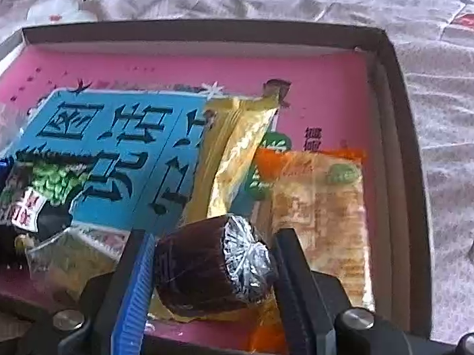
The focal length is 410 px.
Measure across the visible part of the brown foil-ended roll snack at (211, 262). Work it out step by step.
Real size ≈ 2.7 cm
Edges: (202, 219), (222, 313)
Size in the image = √((222 − 202)² + (313 − 219)²) = 96 px
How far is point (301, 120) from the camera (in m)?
0.239
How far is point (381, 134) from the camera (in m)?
0.217
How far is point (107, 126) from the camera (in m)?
0.255
